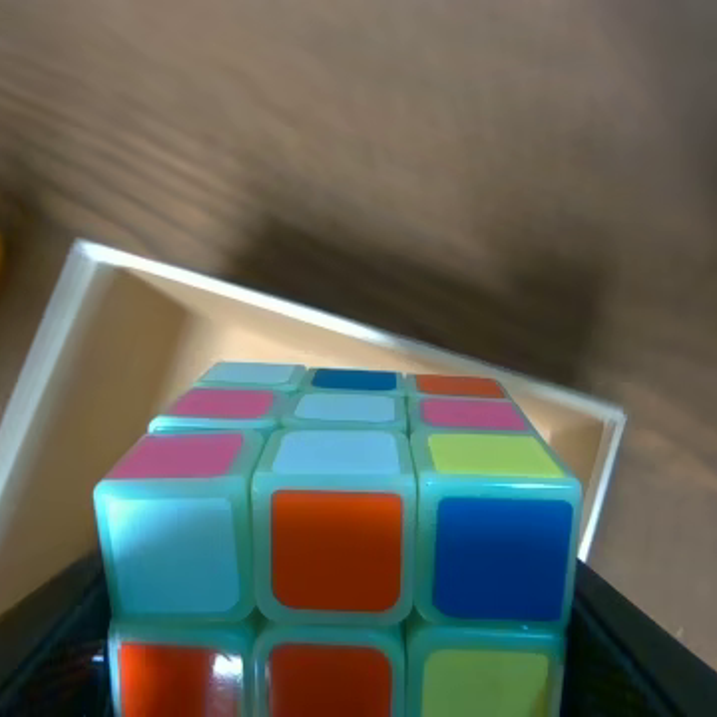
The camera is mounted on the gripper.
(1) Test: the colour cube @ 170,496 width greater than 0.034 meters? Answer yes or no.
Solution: No
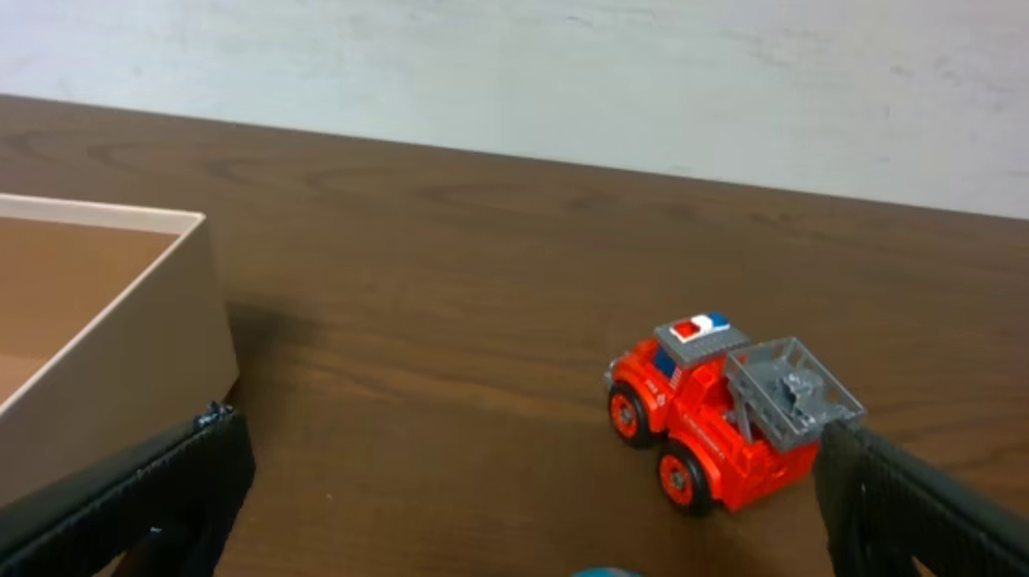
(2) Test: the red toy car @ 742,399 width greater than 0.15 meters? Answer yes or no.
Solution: No
